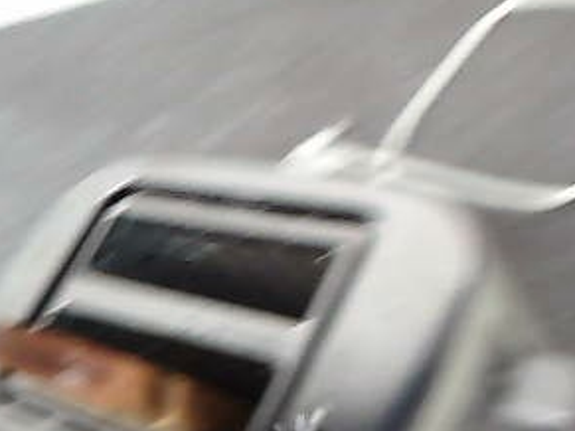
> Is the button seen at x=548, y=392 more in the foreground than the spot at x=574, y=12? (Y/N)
Y
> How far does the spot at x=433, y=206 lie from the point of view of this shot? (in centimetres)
33.8 centimetres
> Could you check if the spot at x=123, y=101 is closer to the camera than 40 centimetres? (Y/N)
N
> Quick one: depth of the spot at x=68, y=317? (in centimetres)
41.3 centimetres
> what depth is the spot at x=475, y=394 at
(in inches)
12.5 inches
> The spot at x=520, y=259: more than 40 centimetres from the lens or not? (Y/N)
Y
